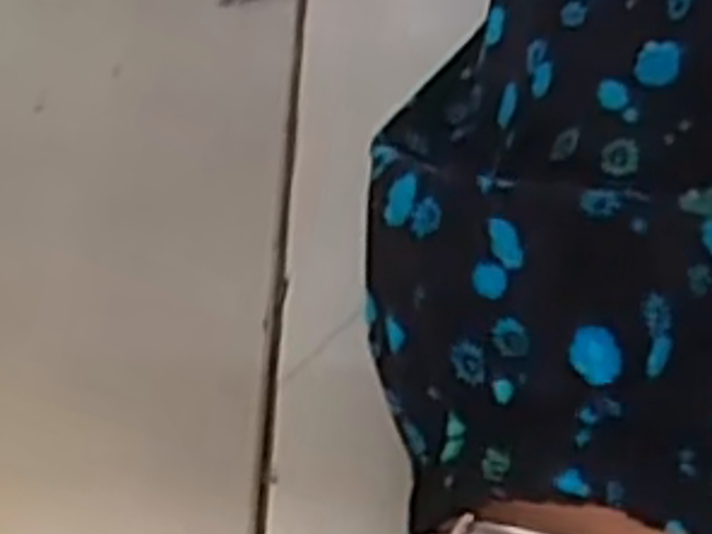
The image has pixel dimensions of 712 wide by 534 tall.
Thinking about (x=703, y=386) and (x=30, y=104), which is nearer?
(x=703, y=386)

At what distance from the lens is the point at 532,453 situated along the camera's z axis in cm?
23.0

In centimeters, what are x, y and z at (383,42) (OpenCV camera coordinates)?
(0.7, -5.9, 35.7)

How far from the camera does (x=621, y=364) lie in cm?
23.3

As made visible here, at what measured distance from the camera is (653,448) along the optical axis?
0.751ft

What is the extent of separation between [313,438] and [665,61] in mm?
110

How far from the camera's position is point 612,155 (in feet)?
0.864

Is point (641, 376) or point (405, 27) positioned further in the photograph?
point (405, 27)

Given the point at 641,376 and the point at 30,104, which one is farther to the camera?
the point at 30,104

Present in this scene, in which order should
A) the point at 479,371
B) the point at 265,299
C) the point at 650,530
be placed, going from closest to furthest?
the point at 650,530 → the point at 479,371 → the point at 265,299

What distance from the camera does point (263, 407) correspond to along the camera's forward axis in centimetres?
30.3

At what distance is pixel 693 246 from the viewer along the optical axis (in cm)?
23.2

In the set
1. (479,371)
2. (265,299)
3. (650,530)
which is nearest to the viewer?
(650,530)

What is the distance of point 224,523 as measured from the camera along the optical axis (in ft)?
0.940

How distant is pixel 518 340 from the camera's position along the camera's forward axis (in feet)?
0.797

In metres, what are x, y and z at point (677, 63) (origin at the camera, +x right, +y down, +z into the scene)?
(0.063, -0.040, 0.267)

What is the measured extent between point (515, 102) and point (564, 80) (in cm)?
1.8

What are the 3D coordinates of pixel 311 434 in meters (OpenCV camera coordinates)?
(-0.010, 0.038, 0.298)

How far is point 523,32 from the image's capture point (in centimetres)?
30.0

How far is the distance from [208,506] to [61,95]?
11.9 centimetres

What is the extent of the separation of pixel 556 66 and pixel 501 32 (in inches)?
1.54

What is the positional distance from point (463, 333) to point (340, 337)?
0.062 meters
